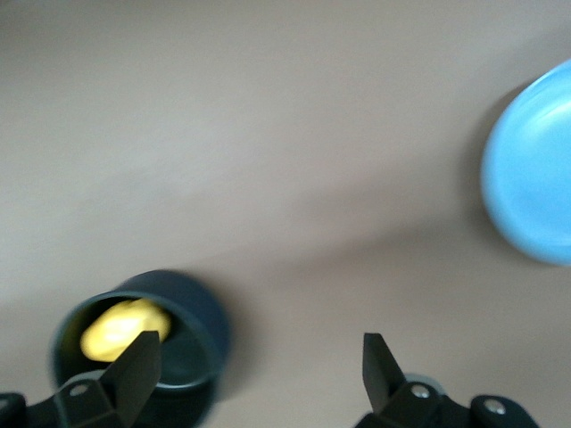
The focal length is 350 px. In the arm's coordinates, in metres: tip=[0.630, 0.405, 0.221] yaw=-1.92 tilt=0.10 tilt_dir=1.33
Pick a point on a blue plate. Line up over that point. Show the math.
Blue plate: pixel (526, 162)
Spot straight below the gripper: (296, 242)
Gap right in the picture ~ 0.238 m
Gap up in the picture ~ 0.086 m
Picture right, in the arm's axes = (cos(yaw), sin(yaw)) = (cos(-1.92), sin(-1.92)) = (-0.342, -0.940)
Picture up, in the arm's axes = (-sin(yaw), cos(yaw)) = (0.940, -0.342)
Move = gap right * picture right + gap up * picture up = 0.238 * (-0.342, -0.940) + 0.086 * (0.940, -0.342) = (-0.001, -0.253) m
New position = tip + move = (0.630, 0.405) + (-0.001, -0.253) = (0.629, 0.152) m
Length of the move = sqrt((-0.001)**2 + (-0.253)**2) = 0.253 m
Lined up to begin with (within 0.02 m)? 0.253 >= 0.02, so no
